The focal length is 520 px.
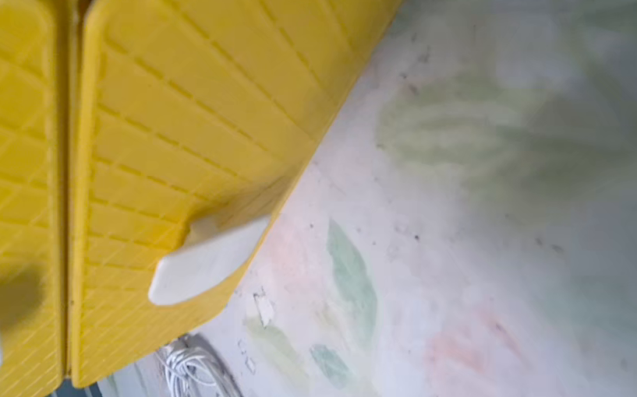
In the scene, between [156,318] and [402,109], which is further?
[156,318]

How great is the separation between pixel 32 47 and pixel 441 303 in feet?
0.376

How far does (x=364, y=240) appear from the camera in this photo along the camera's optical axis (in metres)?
0.160

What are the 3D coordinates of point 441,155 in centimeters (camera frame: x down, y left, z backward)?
(-1.0, -2.7, -12.9)

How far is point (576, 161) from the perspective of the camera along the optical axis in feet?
0.350

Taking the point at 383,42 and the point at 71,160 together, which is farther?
the point at 383,42

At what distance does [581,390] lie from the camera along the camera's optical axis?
123 mm

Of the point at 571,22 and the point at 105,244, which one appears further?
the point at 105,244

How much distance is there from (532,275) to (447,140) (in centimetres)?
3.2

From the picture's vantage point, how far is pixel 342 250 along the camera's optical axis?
0.558ft

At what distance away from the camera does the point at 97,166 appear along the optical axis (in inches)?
3.69

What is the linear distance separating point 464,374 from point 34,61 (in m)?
0.126

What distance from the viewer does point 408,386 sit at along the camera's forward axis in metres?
0.168

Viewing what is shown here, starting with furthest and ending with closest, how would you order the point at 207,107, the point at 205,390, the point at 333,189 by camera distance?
the point at 205,390
the point at 333,189
the point at 207,107

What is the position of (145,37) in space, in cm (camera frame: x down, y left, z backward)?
(-2.3, 2.6, -7.5)

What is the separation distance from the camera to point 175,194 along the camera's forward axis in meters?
0.123

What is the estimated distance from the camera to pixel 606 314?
113mm

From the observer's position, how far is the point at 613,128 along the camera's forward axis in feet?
0.328

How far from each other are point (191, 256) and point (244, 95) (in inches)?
2.20

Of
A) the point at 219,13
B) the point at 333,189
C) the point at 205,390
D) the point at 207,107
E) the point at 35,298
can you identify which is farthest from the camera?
the point at 205,390

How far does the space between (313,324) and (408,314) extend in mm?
51

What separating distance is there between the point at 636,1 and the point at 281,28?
5.6 cm

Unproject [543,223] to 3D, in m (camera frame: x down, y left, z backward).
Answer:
(0.004, -0.044, -0.116)
